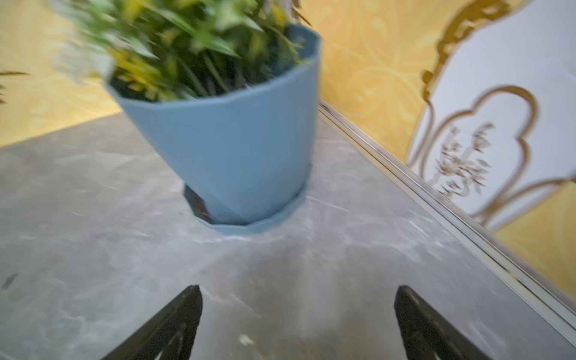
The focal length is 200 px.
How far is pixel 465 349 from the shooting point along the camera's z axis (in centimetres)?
6.0

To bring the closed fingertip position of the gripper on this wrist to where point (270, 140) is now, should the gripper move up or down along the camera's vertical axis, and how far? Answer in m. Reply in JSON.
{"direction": "up", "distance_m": 0.073}

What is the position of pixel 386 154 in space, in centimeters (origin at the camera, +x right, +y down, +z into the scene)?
(12.7, -3.3, 28.0)

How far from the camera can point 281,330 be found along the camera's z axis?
140mm

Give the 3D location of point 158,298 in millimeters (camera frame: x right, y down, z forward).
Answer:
(-109, 87, 159)

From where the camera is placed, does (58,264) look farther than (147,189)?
No

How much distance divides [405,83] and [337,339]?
10.91 inches

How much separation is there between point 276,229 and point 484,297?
16.5 cm

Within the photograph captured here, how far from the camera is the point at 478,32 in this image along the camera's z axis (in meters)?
0.183

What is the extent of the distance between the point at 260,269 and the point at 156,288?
8.5 centimetres

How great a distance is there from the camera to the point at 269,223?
0.634ft

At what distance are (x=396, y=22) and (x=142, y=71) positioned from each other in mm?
283

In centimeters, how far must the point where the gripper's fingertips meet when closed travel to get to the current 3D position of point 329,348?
6.8

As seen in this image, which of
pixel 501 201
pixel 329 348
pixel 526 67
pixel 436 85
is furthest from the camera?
pixel 436 85

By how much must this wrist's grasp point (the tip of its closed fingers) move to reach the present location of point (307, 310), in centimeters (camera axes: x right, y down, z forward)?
(0.8, 3.8, 5.2)

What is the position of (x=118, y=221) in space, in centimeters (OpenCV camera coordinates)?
(-18.5, 4.0, 21.0)

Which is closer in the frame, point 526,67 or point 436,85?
point 526,67

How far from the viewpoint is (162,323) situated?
0.228 ft

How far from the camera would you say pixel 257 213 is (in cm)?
17.4

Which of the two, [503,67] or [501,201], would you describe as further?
[501,201]

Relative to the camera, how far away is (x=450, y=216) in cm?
19.7

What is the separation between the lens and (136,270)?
0.572 feet

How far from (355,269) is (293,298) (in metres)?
0.054

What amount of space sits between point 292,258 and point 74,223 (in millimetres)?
236

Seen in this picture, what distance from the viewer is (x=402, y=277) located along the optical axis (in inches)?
6.19

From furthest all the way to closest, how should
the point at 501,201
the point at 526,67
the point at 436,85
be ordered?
the point at 436,85
the point at 501,201
the point at 526,67

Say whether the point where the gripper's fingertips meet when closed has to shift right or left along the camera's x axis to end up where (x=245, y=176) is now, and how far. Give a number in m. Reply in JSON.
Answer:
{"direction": "left", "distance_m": 0.034}
